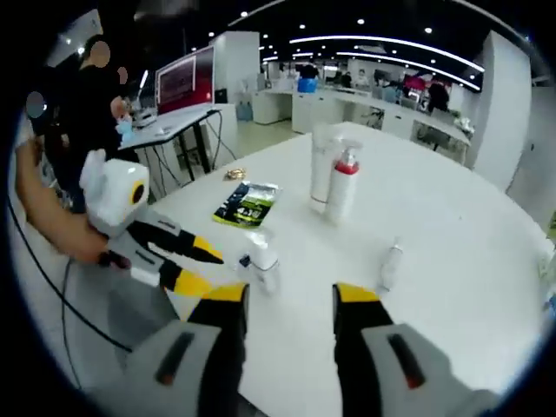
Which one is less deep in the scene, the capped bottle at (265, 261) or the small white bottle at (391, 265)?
The capped bottle

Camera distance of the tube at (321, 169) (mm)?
About 322 millimetres

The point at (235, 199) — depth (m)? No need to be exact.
About 0.43 metres

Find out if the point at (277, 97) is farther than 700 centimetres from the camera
No

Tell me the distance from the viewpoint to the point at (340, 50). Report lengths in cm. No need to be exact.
About 383 centimetres

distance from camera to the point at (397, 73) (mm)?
About 3445 millimetres

